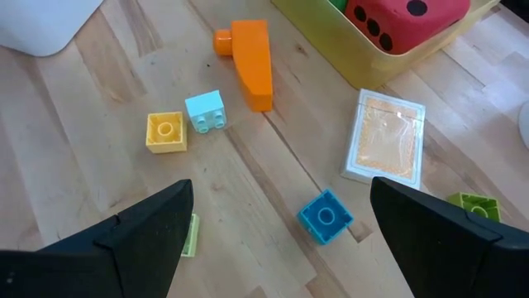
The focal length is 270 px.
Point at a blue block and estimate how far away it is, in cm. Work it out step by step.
Pixel: (324, 216)
Opposite edges: (312, 202), (339, 234)
Size in the image = √((339 − 312)² + (234 − 202)²) = 42 px
Real size ≈ 3.2 cm
Depth = focal length × real size ÷ size in the image = 270 × 3.2 ÷ 42 = 20.6 cm
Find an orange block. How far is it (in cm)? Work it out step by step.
Pixel: (241, 42)
Opposite edges: (238, 21), (247, 103)
Size in the image = √((247 − 238)² + (103 − 21)²) = 82 px
Real size ≈ 8.8 cm
Depth = focal length × real size ÷ size in the image = 270 × 8.8 ÷ 82 = 29.0 cm
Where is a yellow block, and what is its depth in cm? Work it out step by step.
Pixel: (166, 140)
Opposite edges: (146, 132), (186, 132)
Size in the image = 186 − 146 = 40 px
Real size ≈ 3.5 cm
Depth = focal length × real size ÷ size in the image = 270 × 3.5 ÷ 40 = 23.6 cm
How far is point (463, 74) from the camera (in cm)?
30.4
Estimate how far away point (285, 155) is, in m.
0.258
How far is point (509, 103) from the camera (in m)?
0.292
